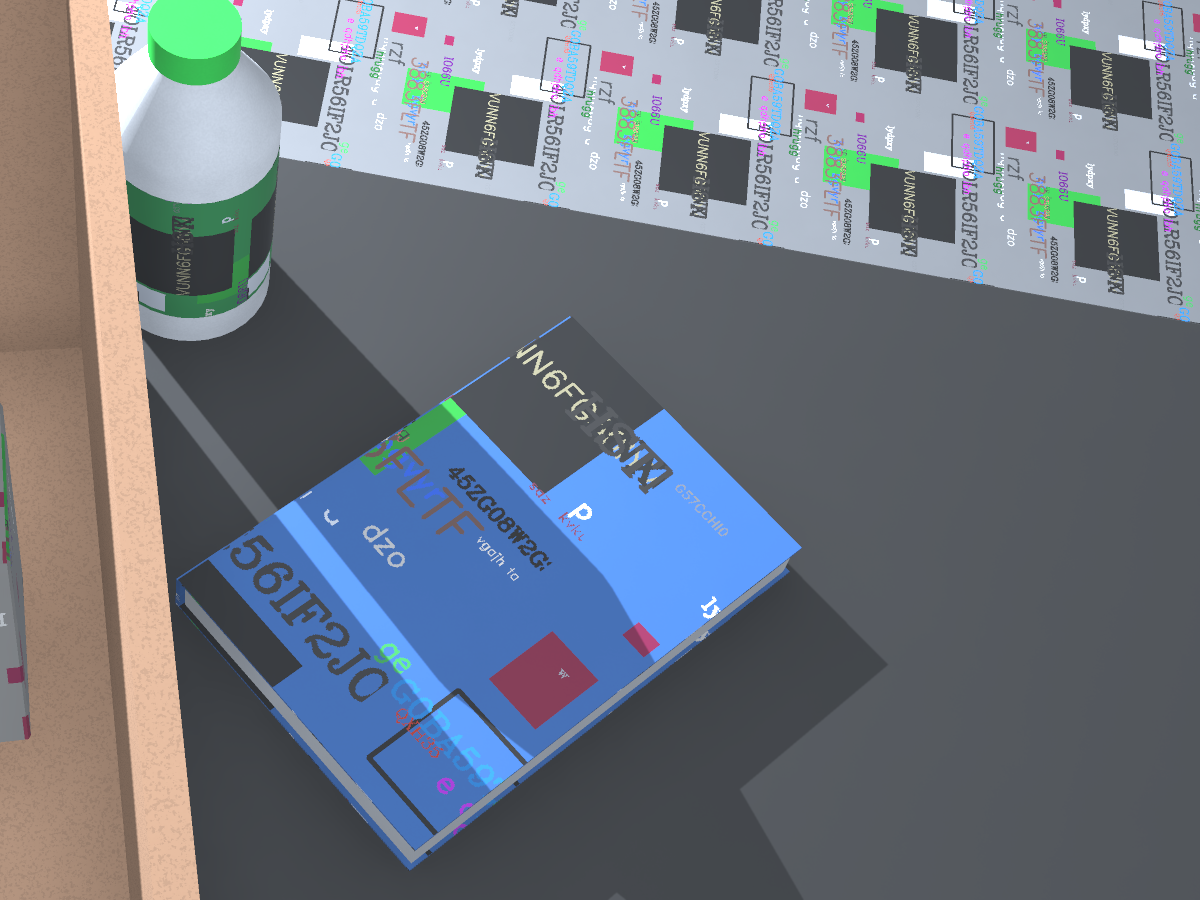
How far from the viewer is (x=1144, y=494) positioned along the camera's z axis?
868 mm

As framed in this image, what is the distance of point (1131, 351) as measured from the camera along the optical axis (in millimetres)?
903

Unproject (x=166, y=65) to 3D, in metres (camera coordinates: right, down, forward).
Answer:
(-0.139, -0.124, 0.727)

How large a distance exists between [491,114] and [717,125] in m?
0.191

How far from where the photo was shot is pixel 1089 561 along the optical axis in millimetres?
848

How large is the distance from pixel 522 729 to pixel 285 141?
1.133 m

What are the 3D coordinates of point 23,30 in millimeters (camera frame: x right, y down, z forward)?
(-171, -125, 671)

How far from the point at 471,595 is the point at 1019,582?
0.209 meters

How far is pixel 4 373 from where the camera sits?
80.7 centimetres

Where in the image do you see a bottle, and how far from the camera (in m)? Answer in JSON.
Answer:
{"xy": [198, 170], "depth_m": 0.748}

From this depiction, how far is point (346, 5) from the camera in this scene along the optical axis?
189.3cm

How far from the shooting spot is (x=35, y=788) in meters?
0.730

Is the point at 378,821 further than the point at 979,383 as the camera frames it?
No

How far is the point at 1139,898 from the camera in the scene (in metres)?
0.779

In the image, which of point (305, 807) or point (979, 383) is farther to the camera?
point (979, 383)

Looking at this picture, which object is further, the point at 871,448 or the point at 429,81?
the point at 429,81

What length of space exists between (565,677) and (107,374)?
0.250 metres

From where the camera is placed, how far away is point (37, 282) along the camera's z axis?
30.69 inches
